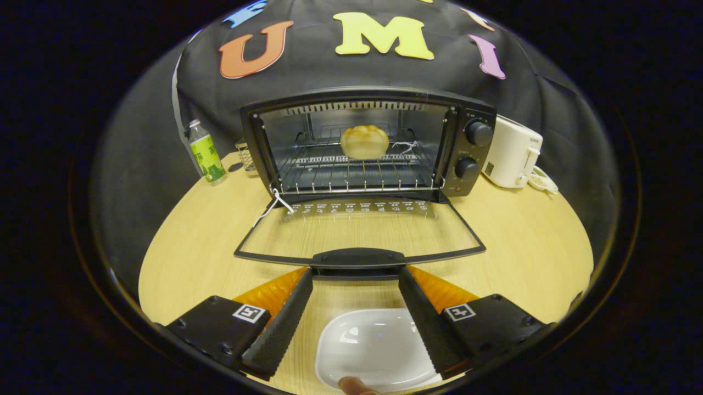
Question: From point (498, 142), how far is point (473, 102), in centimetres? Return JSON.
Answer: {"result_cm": 18.1}

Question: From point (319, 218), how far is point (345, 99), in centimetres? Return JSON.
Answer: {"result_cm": 19.0}

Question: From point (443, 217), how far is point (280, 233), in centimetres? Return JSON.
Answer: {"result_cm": 24.6}

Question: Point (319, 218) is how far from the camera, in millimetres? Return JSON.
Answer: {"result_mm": 266}

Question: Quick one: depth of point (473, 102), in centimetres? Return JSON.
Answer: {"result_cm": 14.8}

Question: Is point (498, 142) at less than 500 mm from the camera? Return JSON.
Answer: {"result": true}

